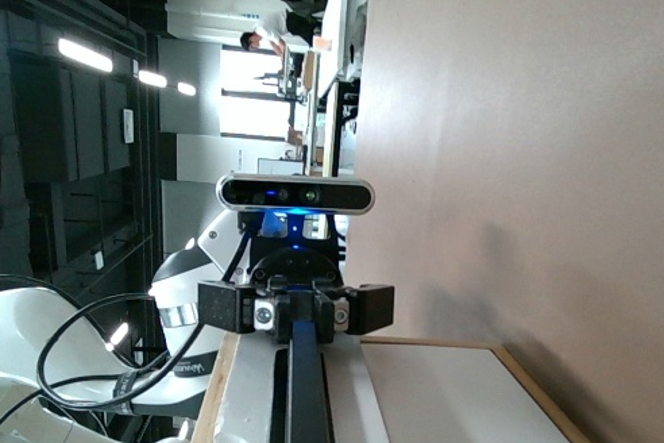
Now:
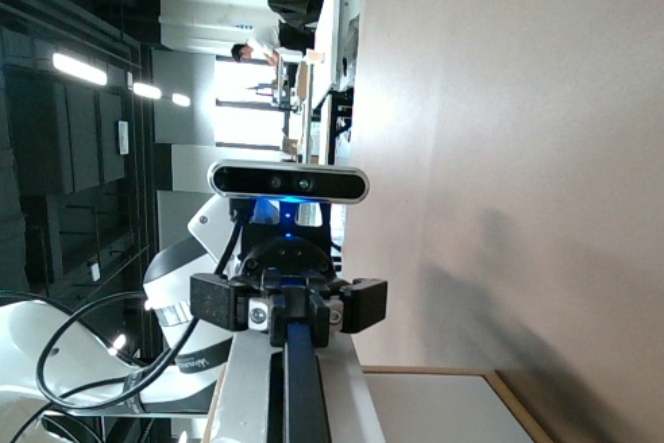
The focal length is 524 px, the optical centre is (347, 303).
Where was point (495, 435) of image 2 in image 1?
[503, 403]
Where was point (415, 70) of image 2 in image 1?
[423, 46]
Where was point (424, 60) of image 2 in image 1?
[433, 34]
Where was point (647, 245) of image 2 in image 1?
out of view
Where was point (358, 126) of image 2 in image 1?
[364, 110]
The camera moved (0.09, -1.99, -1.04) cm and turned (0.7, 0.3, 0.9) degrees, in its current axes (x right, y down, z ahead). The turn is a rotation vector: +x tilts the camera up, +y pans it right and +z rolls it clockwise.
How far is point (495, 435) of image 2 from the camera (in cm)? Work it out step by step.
Same point in image 1: (503, 403)
Lens distortion: small
With the camera's turn undone = (503, 403) rotated by (-0.7, -0.3, -0.9) degrees = (502, 407)
Parallax in y = 407 - 435 = -28 px
Pixels from centre = 407 - 303 = 104 px
Depth = (focal length · move down - pixels from centre · move ahead) / parallax = (524 · (-1.99) - 104 · (-1.04)) / (-28) = (-1042.76 - (-108.16)) / (-28) = -934.6 / (-28) = 33.4 cm
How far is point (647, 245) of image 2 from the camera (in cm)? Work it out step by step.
Same point in image 1: out of view, so can't triangulate
Estimated depth ≈ 25.0 cm
